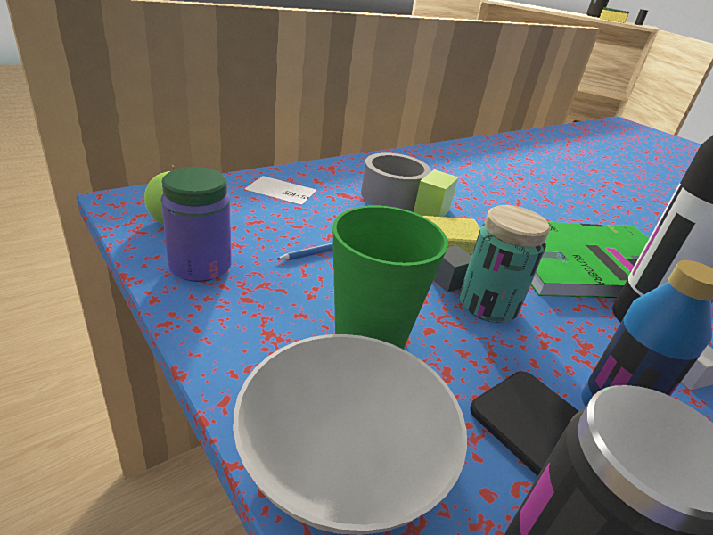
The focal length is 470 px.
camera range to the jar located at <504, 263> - 0.436 meters
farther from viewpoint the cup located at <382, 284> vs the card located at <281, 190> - the card
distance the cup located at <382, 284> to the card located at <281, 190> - 0.360 meters
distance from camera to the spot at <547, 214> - 0.717 meters
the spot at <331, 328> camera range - 0.440 meters
